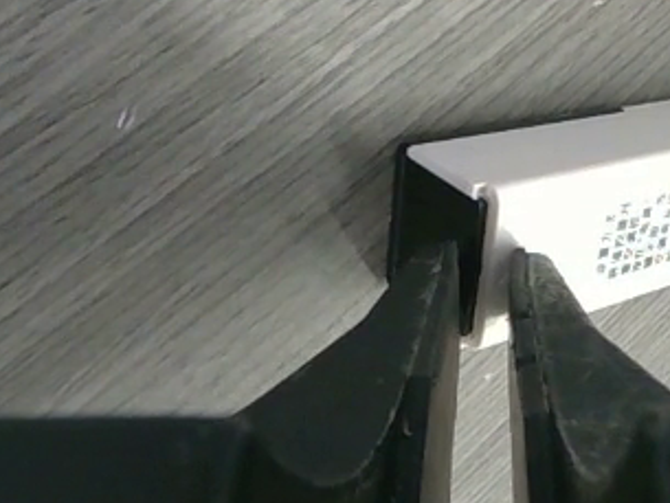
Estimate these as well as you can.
- Pixel <187, 124> to pixel <53, 337>, how far (millimetres)? No need to be exact. Tell me briefly.
- Straight line: 35 millimeters.
- In this picture, how far from the camera is pixel <332, 181> (millimetres)? No need to be exact. Tell me briefly.
- Maybe 155 millimeters.
- What's the camera depth reading for pixel <53, 337> (millimetres)? No need to be exact. Tell me briefly.
- Close to 143 millimeters.
- What's the depth to pixel <337, 297> (millimetres)? No need to be exact. Tell me briefly.
- Looks like 166 millimeters.
- Say how far pixel <438, 97> is from pixel <332, 181>. I need it in millimetres. No need to be exact. Tell me briefly.
- About 23 millimeters apart.
